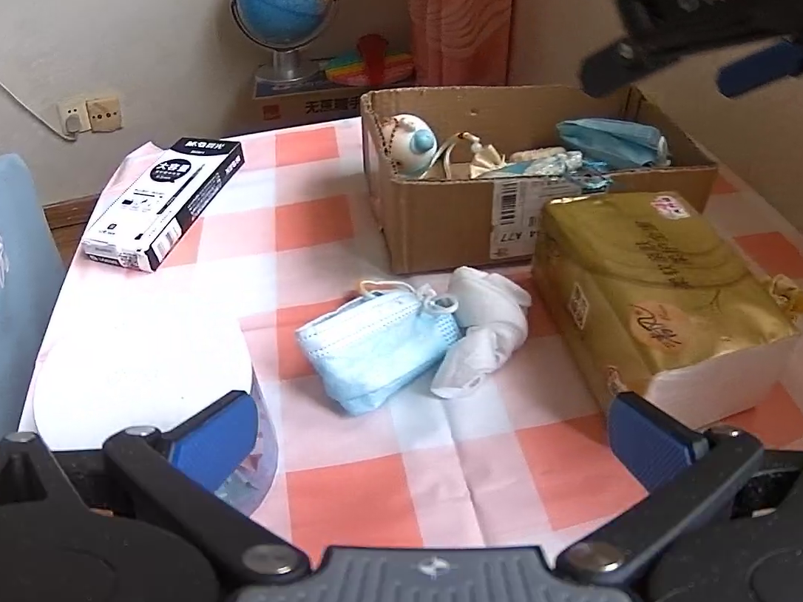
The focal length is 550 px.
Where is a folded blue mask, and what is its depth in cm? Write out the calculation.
Location: (376, 350)
Edge pixels: (355, 299), (413, 378)
Size in pixels = √((413 - 355)² + (378 - 299)²) = 98 px
Real size ≈ 4.8 cm
Depth = focal length · real size / size in pixels = 550 · 4.8 / 98 = 26.9 cm
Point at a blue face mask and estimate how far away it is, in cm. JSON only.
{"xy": [613, 140], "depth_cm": 38.9}
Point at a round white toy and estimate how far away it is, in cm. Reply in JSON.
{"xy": [413, 143], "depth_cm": 37.6}
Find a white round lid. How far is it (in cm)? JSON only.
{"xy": [143, 369], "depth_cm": 19.5}
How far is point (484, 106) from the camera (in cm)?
41.8
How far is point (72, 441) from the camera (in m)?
0.17
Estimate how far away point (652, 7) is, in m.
0.14
